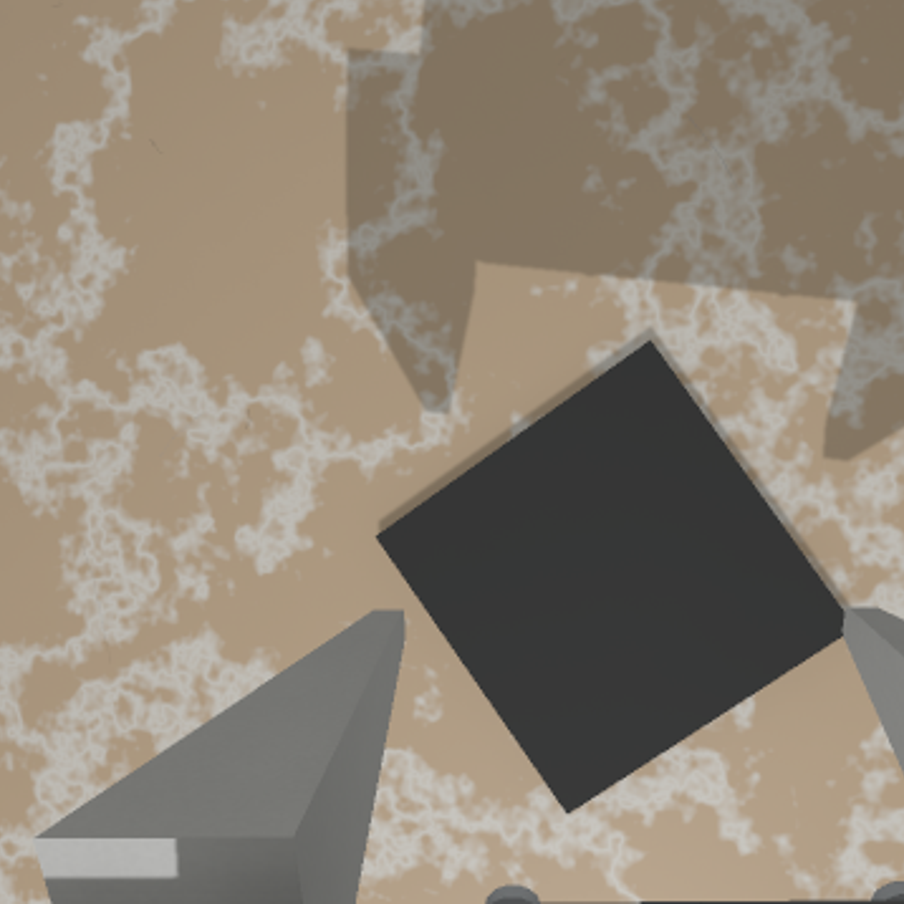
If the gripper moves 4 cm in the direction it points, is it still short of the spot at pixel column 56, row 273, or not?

yes

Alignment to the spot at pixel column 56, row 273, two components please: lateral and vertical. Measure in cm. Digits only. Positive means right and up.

[-12.3, 4.9]

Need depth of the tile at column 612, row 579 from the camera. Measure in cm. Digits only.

16.7

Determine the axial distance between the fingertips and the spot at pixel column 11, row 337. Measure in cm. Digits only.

6.4

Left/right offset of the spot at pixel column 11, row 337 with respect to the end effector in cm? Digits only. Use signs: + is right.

-13.4

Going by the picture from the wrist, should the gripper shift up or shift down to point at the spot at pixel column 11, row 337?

up

